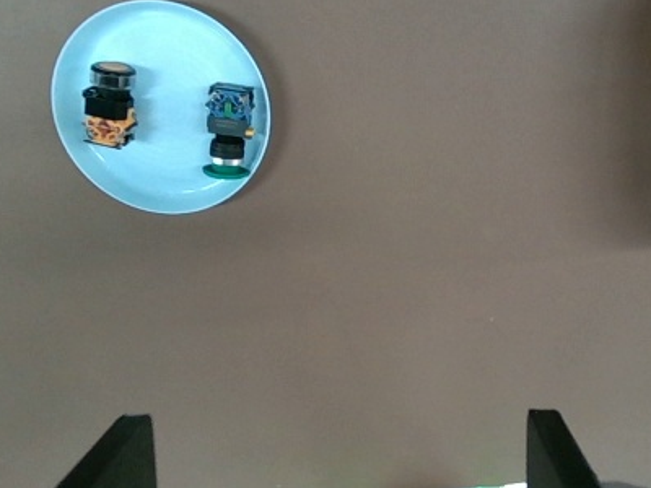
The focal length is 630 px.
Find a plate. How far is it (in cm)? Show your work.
Location: (166, 33)
Opposite edges: (88, 179), (233, 34)
Size in pixels = sqrt((233 - 88)^2 + (179 - 34)^2) = 205 px
Real size ≈ 18.4 cm
Distance from the camera = focal length * real size / size in pixels = 630 * 18.4 / 205 = 56.5 cm
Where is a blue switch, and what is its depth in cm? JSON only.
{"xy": [230, 127], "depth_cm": 52.5}
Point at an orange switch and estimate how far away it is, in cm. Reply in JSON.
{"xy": [108, 108], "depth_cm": 51.9}
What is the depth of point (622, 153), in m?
0.56
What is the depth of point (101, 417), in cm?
66.0
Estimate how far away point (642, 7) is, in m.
0.52
